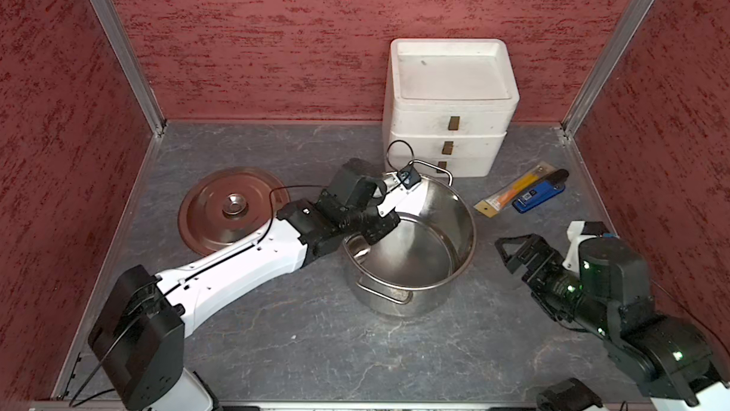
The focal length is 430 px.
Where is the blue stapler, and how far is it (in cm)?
(554, 183), 106.2 cm
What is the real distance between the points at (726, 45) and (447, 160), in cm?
55.9
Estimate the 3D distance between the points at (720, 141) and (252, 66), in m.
1.00
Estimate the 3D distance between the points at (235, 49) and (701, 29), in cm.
98.8
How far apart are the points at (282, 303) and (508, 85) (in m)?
0.69
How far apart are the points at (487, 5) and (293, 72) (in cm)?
49.7
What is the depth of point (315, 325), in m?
0.87
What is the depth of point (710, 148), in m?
0.80
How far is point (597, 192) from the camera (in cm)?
115.1
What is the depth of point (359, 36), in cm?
104.7
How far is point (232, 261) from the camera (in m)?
0.50
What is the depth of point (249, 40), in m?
1.06
